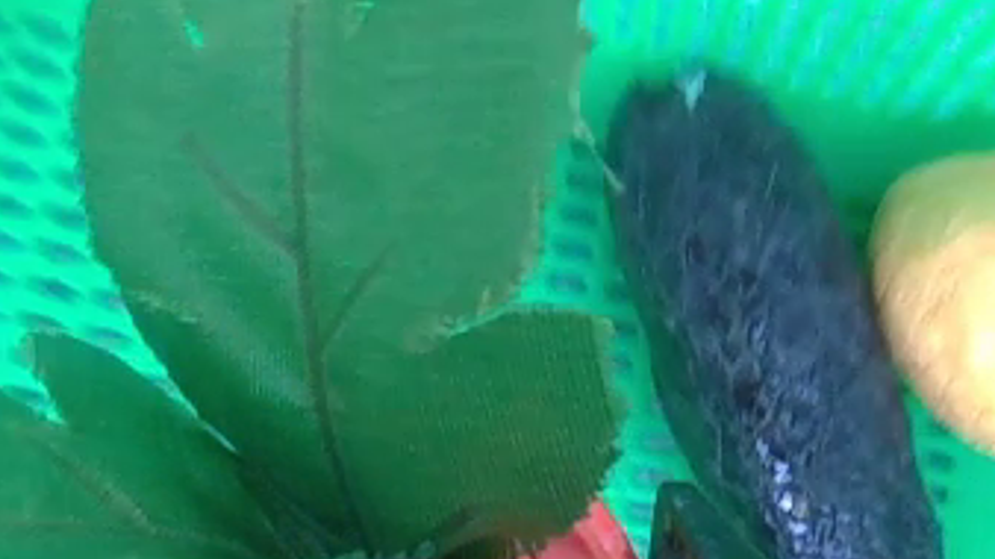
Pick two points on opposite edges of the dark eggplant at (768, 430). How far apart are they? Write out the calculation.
True size ≈ 3.8 cm
Opposite edges: (687, 456), (901, 390)
Size in pixels = √((901 - 687)² + (456 - 390)²) = 224 px
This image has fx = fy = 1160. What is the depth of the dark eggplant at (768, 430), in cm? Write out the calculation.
Depth = focal length · true size / size in pixels = 1160 · 3.8 / 224 = 19.7 cm
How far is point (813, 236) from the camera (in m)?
0.194
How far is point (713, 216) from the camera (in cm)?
19.3
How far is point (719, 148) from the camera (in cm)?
19.8
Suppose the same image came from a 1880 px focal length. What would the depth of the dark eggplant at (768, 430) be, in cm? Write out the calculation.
Depth = focal length · true size / size in pixels = 1880 · 3.8 / 224 = 31.9 cm
